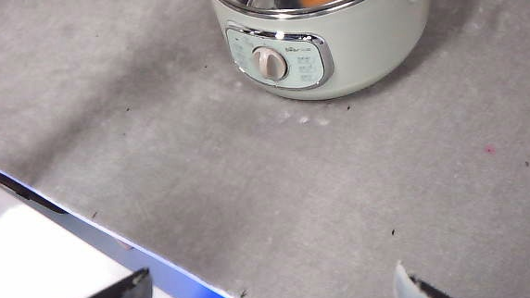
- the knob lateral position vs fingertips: left: 0.8 cm
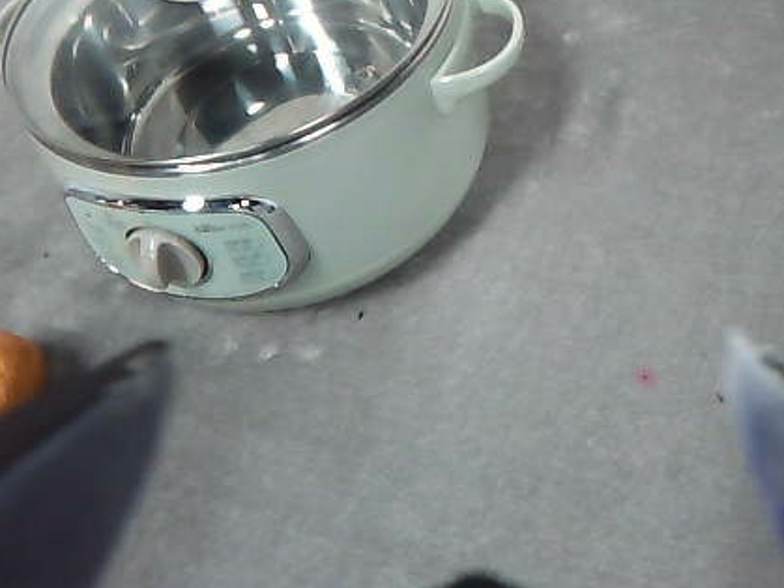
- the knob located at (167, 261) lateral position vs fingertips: left: 14.3 cm
